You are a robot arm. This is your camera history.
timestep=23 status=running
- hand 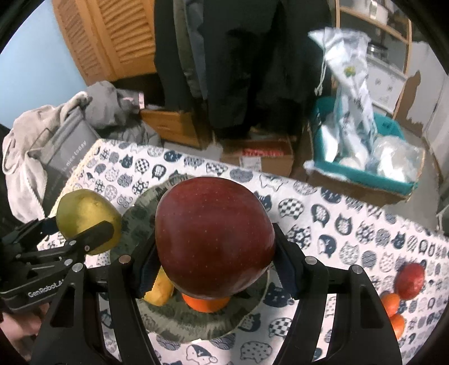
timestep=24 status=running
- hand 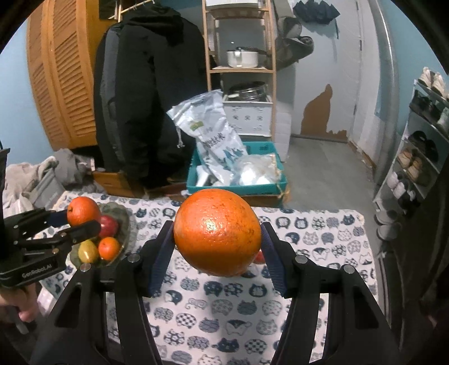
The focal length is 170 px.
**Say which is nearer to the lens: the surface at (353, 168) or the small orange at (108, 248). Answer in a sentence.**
Between the surface at (353, 168) and the small orange at (108, 248), the one closer to the camera is the small orange at (108, 248).

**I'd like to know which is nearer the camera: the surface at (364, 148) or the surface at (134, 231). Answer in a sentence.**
Of the surface at (364, 148) and the surface at (134, 231), the one in front from the camera's view is the surface at (134, 231).

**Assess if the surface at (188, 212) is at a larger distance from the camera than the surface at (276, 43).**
No.

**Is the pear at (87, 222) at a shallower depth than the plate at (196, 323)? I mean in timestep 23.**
Yes.

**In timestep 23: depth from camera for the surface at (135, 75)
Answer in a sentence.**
The estimated depth of the surface at (135, 75) from the camera is 57.4 centimeters.

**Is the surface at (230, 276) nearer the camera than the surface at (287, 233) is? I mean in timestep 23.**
Yes.

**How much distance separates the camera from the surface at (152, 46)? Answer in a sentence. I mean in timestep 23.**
The photo places the surface at (152, 46) at a depth of 43.1 centimeters.

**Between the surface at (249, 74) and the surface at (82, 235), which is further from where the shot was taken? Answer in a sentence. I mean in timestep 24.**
Of the two, the surface at (82, 235) and the surface at (249, 74), the farther is the surface at (249, 74).

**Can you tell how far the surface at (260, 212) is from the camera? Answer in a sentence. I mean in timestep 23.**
The surface at (260, 212) appears at a camera distance of 8.1 centimeters.

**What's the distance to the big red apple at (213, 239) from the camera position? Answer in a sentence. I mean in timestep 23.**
Looking through the camera, the big red apple at (213, 239) is about 6.7 centimeters away.

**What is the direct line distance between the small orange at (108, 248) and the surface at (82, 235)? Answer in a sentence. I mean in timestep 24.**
The real-world distance between the small orange at (108, 248) and the surface at (82, 235) is approximately 28.2 centimeters.

